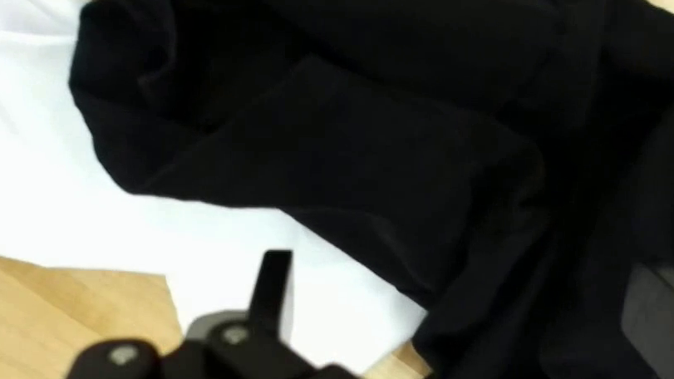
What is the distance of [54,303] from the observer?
34.6cm

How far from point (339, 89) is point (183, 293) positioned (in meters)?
0.171

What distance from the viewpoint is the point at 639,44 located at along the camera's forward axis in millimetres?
219

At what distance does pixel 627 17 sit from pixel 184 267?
0.755 feet

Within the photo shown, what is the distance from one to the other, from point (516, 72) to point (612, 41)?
3.6 cm

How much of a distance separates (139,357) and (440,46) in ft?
0.508

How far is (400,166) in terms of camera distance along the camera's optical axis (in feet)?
0.729

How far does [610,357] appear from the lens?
0.238 meters

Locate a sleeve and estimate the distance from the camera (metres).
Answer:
[335,131], 0.210 metres

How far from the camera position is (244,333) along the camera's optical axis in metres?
0.112

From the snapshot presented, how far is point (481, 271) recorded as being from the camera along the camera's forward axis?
0.819ft

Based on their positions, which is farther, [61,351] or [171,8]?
[61,351]

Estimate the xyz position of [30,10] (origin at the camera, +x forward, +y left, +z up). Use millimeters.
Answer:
(254, 124, 73)

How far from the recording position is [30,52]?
262 millimetres

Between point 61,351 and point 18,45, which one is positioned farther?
point 61,351

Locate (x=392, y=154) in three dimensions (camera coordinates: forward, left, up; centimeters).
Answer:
(22.0, -2.0, 1.3)

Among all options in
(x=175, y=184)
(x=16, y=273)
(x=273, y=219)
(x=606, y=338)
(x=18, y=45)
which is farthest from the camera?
(x=16, y=273)

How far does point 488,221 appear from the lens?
24.5 centimetres
